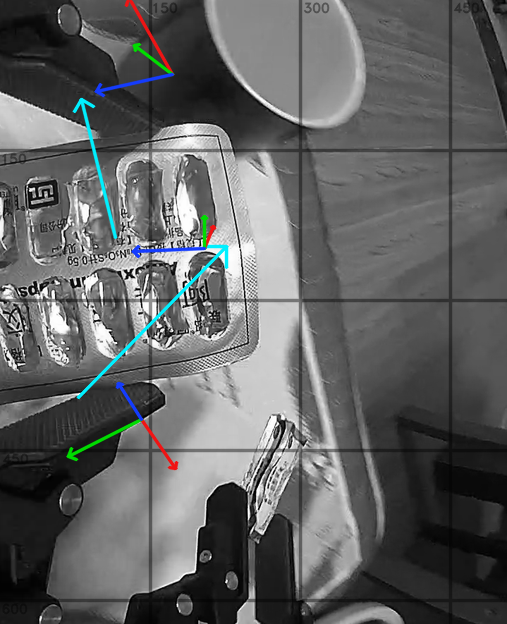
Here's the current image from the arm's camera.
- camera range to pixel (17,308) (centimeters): 9.9
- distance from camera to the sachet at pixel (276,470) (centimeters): 18.9
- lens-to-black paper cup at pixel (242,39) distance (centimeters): 17.0
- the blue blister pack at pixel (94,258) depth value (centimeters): 10.5
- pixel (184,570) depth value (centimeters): 24.7
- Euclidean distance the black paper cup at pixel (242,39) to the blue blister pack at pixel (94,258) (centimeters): 13.2
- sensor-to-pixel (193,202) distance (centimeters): 11.1
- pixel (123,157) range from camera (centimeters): 10.6
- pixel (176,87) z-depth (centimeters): 14.5
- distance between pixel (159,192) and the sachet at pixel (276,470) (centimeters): 13.6
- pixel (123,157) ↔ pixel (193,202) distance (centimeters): 2.3
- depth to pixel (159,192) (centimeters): 10.9
